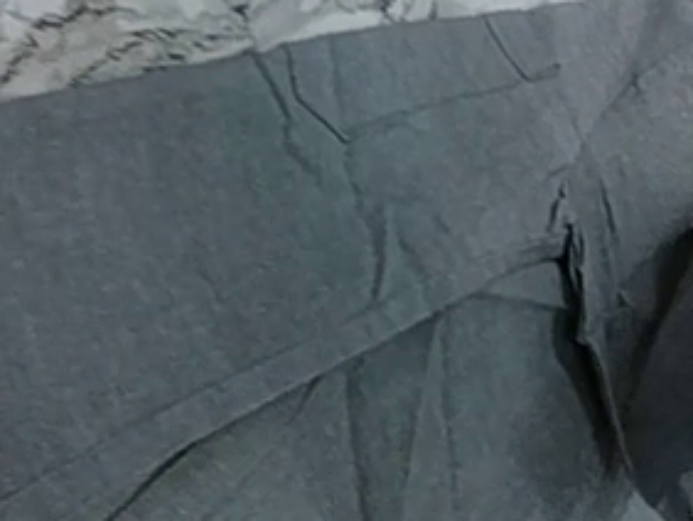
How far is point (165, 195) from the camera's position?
204mm

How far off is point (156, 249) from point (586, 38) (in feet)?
0.786

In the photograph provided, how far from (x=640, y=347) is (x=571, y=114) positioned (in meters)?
0.102

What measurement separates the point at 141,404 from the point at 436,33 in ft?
0.564

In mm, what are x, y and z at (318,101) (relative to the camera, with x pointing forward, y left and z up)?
(241, 9, 47)

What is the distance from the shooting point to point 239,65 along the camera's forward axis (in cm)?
21.9

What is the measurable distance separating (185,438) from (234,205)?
0.063m

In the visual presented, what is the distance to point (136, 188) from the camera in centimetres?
19.9

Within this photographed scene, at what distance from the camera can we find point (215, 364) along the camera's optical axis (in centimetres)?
20.9

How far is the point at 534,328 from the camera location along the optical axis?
30.3 centimetres

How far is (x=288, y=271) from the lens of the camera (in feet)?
0.749

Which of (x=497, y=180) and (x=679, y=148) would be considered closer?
(x=497, y=180)

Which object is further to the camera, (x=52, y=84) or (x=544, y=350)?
(x=544, y=350)

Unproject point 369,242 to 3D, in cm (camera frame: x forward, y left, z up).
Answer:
(25.1, -0.7, 0.6)

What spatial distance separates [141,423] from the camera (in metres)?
0.192

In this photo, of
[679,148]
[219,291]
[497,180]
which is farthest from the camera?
[679,148]

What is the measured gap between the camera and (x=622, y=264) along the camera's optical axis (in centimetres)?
33.1

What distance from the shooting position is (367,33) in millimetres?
262

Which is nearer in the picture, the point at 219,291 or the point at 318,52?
the point at 219,291

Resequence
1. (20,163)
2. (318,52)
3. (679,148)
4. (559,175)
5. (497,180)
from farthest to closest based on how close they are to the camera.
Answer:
(679,148), (559,175), (497,180), (318,52), (20,163)

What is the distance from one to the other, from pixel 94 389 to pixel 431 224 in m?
0.128

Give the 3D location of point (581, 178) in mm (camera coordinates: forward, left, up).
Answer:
(321, -94, 33)

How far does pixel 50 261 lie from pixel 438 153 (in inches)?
5.60
